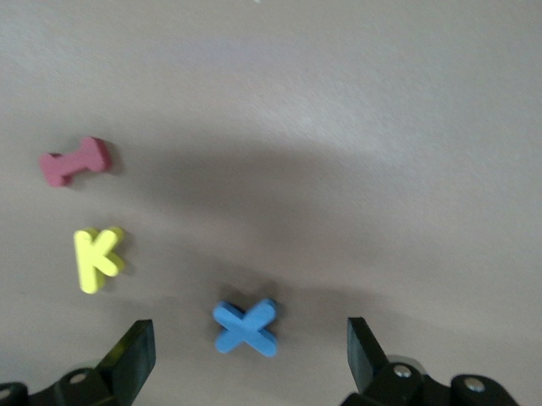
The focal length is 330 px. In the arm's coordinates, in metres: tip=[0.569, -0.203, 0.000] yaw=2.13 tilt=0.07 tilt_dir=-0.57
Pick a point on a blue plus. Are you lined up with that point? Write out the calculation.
Blue plus: pixel (241, 326)
Spot straight below the gripper: (251, 323)
Gap right in the picture ~ -0.005 m
Gap up in the picture ~ 0.000 m
Picture right, in the arm's axes = (cos(yaw), sin(yaw)) = (cos(2.13), sin(2.13)) = (-0.531, 0.848)
Picture up, in the arm's axes = (-sin(yaw), cos(yaw)) = (-0.848, -0.531)
Move = gap right * picture right + gap up * picture up = -0.005 * (-0.531, 0.848) + 0.000 * (-0.848, -0.531) = (0.003, -0.004) m
New position = tip + move = (0.569, -0.203) + (0.003, -0.004) = (0.572, -0.207) m
Distance to move = sqrt(0.003**2 + (-0.004)**2) = 0.005 m
Lined up (within 0.02 m)? 0.005 < 0.02, so yes
